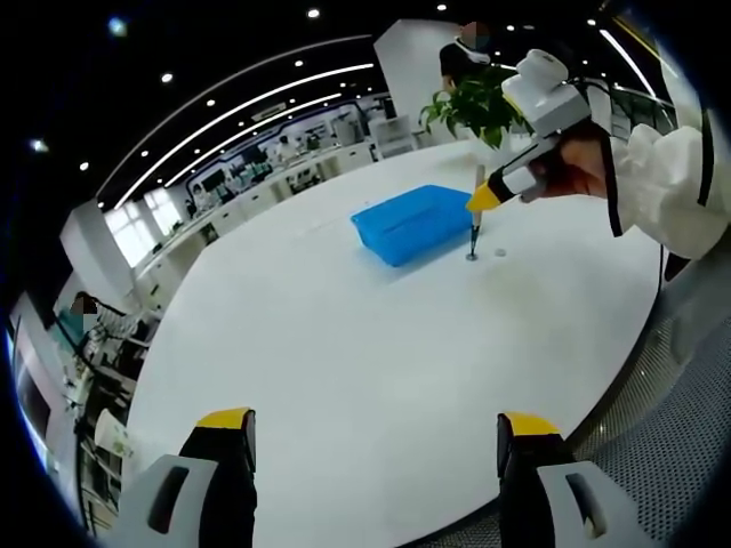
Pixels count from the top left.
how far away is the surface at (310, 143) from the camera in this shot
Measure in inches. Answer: 172.0 in
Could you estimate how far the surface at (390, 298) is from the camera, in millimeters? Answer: 286 mm
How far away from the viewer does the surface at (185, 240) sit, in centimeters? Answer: 256.8 cm
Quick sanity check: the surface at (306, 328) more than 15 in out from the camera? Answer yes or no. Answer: no
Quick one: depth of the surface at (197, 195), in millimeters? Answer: 3947 mm
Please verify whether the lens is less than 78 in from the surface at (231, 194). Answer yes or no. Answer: no
